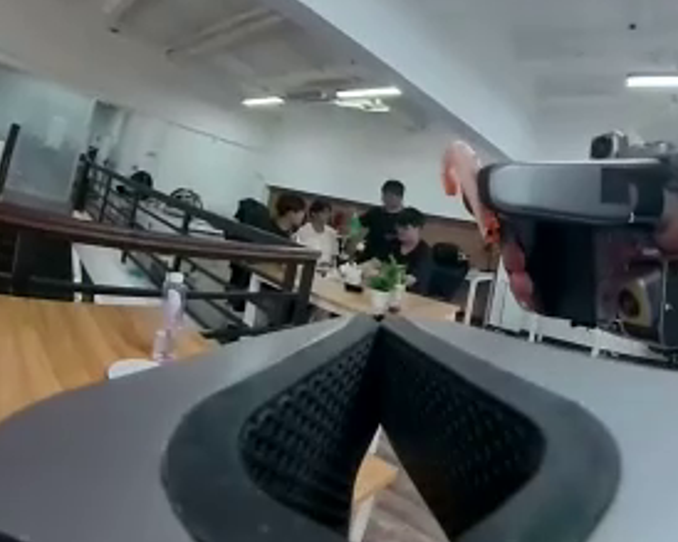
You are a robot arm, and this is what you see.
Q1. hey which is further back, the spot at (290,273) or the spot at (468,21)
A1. spot at (468,21)

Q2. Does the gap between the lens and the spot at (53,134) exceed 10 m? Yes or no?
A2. no

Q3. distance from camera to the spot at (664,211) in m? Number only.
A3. 0.16

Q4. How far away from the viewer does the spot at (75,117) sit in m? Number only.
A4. 4.47

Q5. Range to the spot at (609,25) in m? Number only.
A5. 1.87

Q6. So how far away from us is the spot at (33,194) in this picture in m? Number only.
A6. 4.46

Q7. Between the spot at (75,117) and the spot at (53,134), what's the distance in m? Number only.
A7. 0.39

